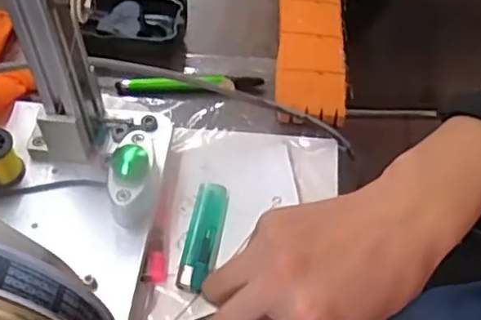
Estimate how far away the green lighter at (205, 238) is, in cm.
41.6
